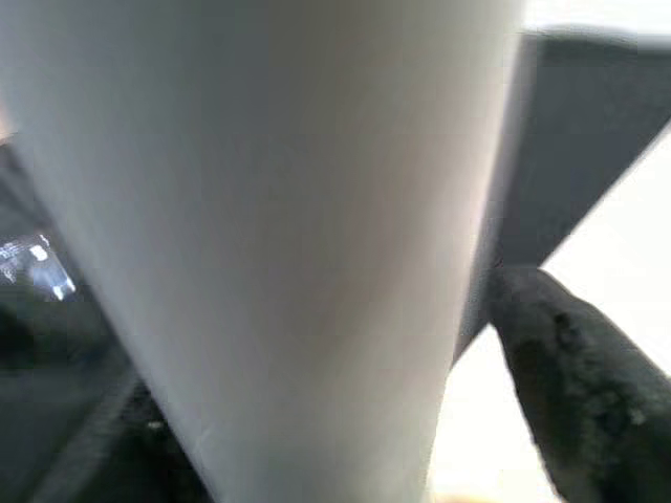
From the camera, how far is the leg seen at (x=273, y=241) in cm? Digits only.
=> 6
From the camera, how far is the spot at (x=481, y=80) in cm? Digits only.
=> 6
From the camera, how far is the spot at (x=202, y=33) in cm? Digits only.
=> 5
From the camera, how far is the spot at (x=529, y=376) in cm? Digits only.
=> 7
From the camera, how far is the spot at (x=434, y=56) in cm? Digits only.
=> 5
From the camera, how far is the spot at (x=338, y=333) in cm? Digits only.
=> 6
